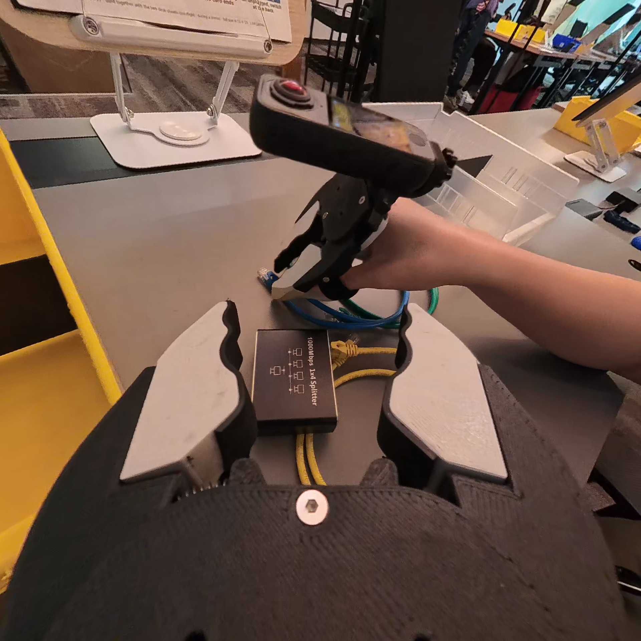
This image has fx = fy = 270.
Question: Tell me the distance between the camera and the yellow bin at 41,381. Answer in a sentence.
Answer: The distance between the lens and the yellow bin at 41,381 is 19.8 cm.

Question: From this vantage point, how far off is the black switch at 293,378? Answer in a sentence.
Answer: The distance from the camera to the black switch at 293,378 is 20.8 cm.

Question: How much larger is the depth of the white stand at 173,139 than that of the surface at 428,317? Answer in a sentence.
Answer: Behind the surface at 428,317, at a greater camera distance, sits the white stand at 173,139, by 30.8 cm.

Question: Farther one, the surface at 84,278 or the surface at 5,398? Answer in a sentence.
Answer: Of the surface at 84,278 and the surface at 5,398, the more remote from the camera is the surface at 84,278.

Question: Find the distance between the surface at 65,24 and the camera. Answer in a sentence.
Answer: The z-distance from the camera to the surface at 65,24 is 25.2 cm.

